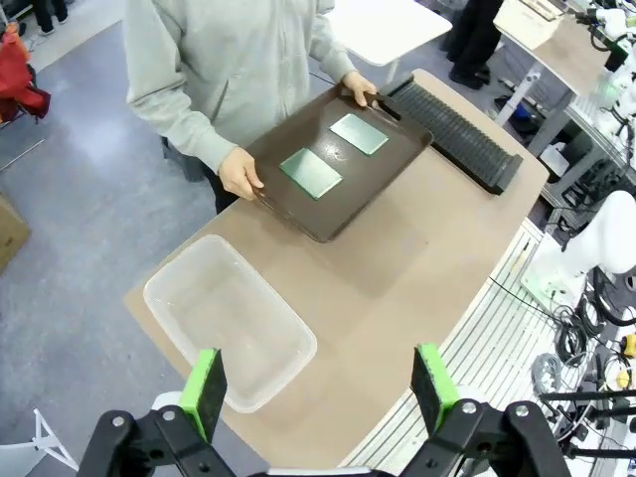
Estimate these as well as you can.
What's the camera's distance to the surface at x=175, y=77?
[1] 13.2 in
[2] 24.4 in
[2]
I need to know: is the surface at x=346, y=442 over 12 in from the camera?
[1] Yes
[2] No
[1]
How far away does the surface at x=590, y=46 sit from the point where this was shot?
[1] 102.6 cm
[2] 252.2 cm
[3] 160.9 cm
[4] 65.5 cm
[3]
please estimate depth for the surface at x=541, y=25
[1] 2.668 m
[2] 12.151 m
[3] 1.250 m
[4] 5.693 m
[3]
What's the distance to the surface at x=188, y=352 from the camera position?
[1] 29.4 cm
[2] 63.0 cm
[2]
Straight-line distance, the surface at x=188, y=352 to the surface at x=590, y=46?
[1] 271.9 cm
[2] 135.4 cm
[1]
